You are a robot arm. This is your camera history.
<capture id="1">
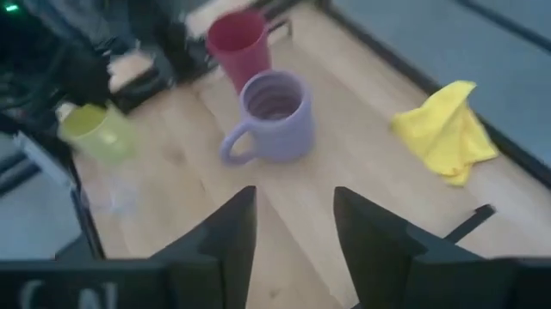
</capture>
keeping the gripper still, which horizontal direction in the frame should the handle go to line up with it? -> right
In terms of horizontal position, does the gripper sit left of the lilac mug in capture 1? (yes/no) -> No.
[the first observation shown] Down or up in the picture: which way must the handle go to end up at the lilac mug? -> up
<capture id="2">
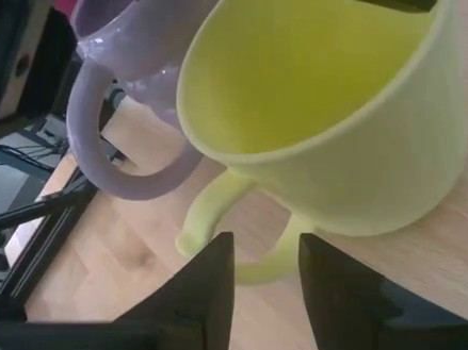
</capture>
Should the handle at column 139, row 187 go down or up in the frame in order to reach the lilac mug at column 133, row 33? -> up
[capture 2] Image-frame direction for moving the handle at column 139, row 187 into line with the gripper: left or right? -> right
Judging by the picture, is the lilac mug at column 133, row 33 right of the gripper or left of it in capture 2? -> left
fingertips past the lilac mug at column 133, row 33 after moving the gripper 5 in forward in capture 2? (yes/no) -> Yes.
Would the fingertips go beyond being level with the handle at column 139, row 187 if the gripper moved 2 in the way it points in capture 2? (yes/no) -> No.
